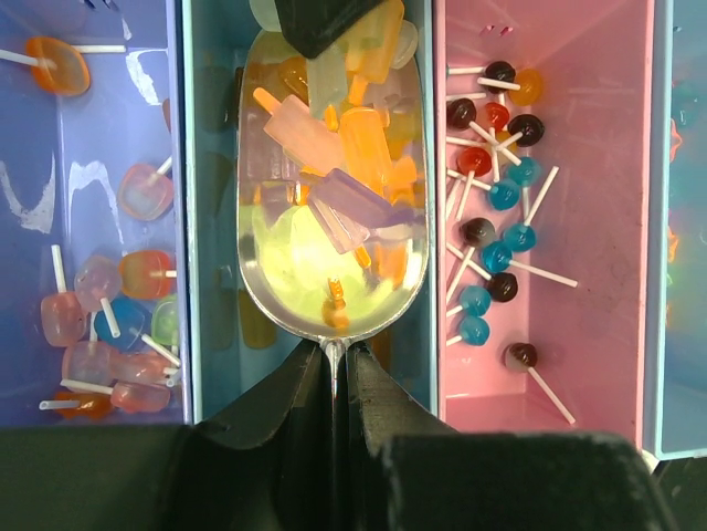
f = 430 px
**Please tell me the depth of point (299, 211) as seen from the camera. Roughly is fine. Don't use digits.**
Thirteen centimetres

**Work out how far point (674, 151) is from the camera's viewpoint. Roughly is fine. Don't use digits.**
Twenty-one centimetres

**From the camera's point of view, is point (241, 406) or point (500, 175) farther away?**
Point (500, 175)

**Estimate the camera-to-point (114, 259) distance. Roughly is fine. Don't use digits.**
Nineteen centimetres

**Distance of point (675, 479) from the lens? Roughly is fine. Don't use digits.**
Twenty-two centimetres

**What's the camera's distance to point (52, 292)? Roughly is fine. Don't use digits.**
Eighteen centimetres

